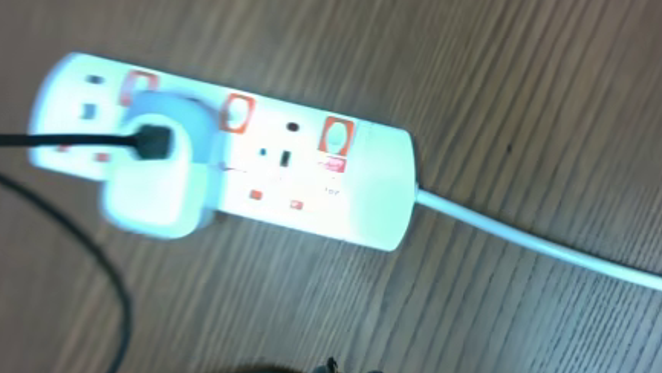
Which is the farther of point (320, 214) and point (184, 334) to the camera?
point (184, 334)

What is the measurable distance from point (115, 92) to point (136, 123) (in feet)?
0.154

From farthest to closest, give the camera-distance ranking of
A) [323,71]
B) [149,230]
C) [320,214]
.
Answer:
[323,71] → [320,214] → [149,230]

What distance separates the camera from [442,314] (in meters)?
0.286

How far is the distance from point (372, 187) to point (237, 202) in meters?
0.072

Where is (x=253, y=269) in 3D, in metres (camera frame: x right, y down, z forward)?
(-0.046, 0.049, 0.294)

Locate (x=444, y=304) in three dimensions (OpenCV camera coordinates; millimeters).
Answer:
(67, 70, 286)

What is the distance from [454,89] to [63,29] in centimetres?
22.7

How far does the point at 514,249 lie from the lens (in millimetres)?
281

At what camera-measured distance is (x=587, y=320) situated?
27.9 cm

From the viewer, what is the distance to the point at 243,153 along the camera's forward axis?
0.868ft

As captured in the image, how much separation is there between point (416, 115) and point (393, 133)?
2.9cm

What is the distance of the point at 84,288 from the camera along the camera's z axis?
0.992 feet

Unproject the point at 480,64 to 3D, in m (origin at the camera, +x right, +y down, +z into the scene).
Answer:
(0.085, -0.068, 0.279)

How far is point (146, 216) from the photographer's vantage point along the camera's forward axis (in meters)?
0.240

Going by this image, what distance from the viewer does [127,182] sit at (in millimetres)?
240

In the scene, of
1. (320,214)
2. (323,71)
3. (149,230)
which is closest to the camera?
(149,230)

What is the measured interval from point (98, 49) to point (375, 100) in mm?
161

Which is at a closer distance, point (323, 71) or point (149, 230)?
point (149, 230)

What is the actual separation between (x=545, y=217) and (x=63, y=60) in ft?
0.959

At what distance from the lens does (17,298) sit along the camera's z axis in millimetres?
306

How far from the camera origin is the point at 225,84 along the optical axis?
0.290m

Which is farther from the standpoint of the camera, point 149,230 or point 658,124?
point 658,124
